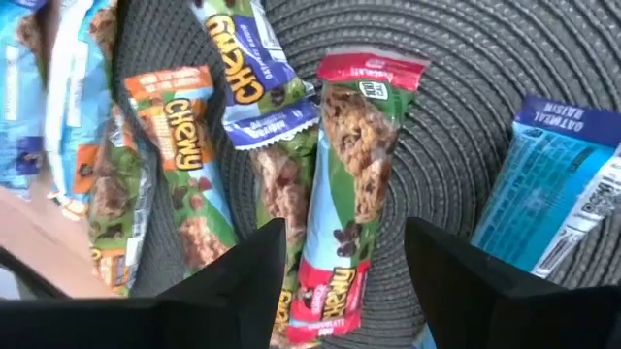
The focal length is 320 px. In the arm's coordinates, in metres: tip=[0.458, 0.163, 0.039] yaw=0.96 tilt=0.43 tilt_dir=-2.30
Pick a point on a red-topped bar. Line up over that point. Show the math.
Red-topped bar: at (346, 184)
Where the gripper would land: (353, 219)
Gap right in the picture ≈ -0.003 m
Gap up in the picture ≈ 0.014 m
Picture right, in the arm's axes = (cos(yaw), sin(yaw)) = (cos(0.96), sin(0.96)) = (0.574, 0.819)
Picture up, in the arm's axes = (-sin(yaw), cos(yaw)) = (-0.819, 0.574)
Move = gap right × picture right + gap up × picture up = -0.003 × (0.574, 0.819) + 0.014 × (-0.819, 0.574) = (-0.013, 0.006) m
Goal = tip + move = (0.458, 0.163) + (-0.013, 0.006) = (0.445, 0.169) m
Distance to move = √((-0.013)² + 0.006²) = 0.014 m
Lined up before moving (within 0.02 m)? 0.014 < 0.02, so yes
